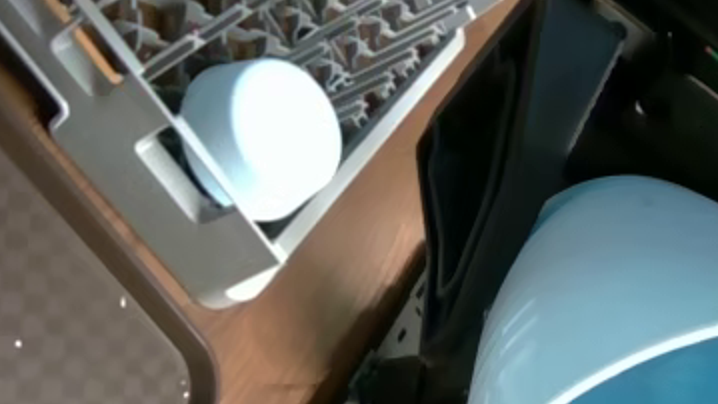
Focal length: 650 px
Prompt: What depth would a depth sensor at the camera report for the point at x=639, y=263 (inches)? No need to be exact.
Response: 3 in

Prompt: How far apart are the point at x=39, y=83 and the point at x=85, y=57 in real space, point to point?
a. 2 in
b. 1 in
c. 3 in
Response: a. 2 in

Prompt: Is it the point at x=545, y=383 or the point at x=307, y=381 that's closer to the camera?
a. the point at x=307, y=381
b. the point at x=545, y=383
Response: b. the point at x=545, y=383

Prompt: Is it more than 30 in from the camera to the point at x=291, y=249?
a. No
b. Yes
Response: a. No

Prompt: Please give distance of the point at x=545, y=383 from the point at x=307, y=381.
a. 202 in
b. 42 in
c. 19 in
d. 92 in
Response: c. 19 in

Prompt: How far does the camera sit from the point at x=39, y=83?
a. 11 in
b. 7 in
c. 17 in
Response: c. 17 in

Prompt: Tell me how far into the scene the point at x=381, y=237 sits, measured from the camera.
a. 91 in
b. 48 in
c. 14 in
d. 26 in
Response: d. 26 in

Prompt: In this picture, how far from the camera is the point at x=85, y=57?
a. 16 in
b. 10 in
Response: a. 16 in

